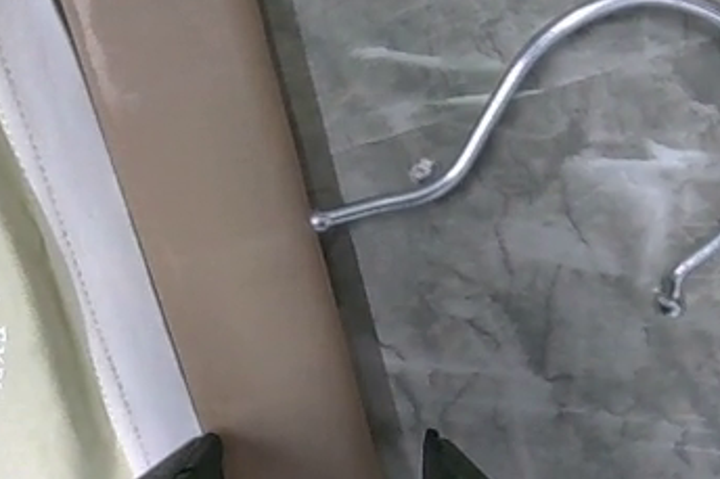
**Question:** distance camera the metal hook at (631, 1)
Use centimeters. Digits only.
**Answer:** 12.7

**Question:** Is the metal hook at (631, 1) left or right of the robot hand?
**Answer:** right

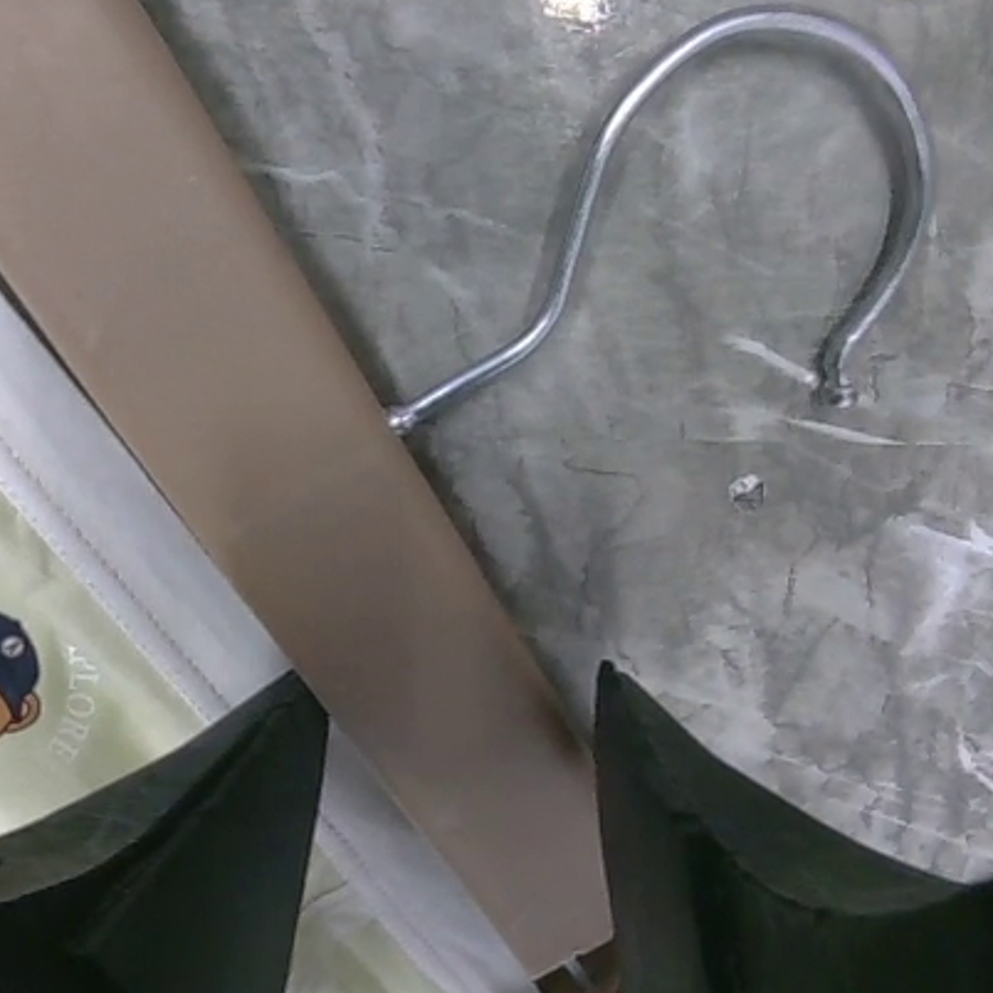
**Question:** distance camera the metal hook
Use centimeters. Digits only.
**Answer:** 11.8

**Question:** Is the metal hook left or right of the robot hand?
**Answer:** right

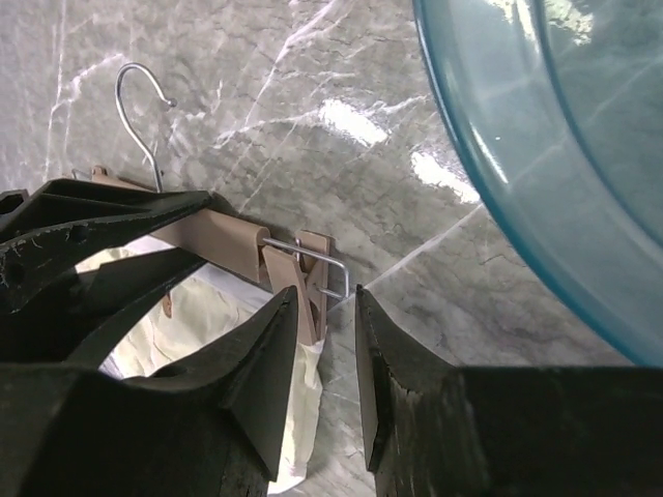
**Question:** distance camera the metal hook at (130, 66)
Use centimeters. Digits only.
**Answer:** 26.0

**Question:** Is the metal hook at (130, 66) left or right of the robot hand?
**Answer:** left

